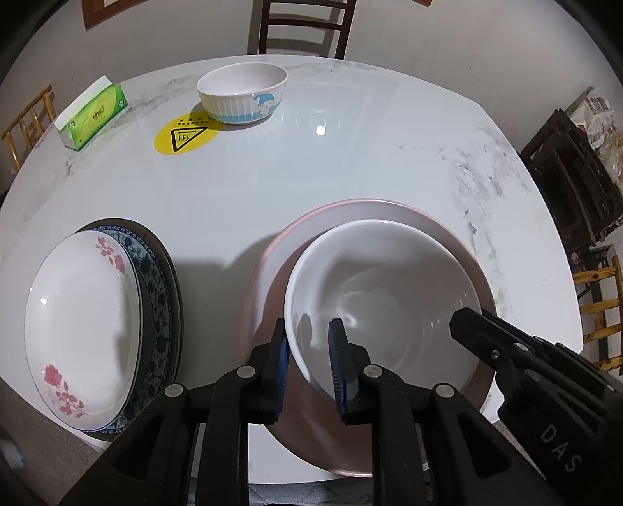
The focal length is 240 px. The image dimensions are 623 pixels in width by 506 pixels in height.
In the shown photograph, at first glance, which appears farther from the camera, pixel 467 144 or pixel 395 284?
pixel 467 144

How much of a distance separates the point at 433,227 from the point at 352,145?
7.41 inches

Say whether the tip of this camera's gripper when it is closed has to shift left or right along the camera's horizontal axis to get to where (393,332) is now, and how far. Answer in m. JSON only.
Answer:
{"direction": "right", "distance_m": 0.058}

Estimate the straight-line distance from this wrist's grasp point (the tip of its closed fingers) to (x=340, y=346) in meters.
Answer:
0.041

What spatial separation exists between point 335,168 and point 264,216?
0.100 metres

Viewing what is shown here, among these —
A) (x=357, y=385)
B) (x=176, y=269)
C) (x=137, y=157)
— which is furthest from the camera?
(x=137, y=157)

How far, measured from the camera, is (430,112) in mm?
354

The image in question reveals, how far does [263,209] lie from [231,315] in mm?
102

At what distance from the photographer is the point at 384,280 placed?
0.153 m

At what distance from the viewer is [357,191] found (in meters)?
0.241

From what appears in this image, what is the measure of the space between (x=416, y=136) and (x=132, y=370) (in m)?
0.432

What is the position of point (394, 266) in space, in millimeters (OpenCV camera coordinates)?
(53, 1, 145)

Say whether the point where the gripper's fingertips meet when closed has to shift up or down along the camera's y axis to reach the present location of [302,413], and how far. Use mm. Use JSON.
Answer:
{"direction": "down", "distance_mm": 29}

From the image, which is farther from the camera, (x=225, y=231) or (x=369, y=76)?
(x=369, y=76)

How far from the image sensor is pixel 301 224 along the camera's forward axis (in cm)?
12.0

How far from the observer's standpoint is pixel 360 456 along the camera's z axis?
0.080 meters

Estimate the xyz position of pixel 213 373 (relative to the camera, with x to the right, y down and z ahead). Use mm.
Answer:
(-74, 83, 159)

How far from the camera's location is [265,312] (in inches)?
4.16

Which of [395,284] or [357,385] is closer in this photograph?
[357,385]

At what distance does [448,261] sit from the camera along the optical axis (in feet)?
0.423

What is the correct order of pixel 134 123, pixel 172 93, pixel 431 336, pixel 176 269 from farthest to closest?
pixel 172 93 → pixel 134 123 → pixel 176 269 → pixel 431 336

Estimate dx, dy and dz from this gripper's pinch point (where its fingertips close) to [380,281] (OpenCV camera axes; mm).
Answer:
(46, -24, 22)

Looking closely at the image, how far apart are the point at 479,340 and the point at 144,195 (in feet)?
1.018

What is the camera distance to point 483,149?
0.339 meters

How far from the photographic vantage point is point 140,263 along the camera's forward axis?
0.165 meters

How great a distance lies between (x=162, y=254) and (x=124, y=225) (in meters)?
0.060

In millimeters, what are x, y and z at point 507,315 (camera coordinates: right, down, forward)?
(235, 61, 209)
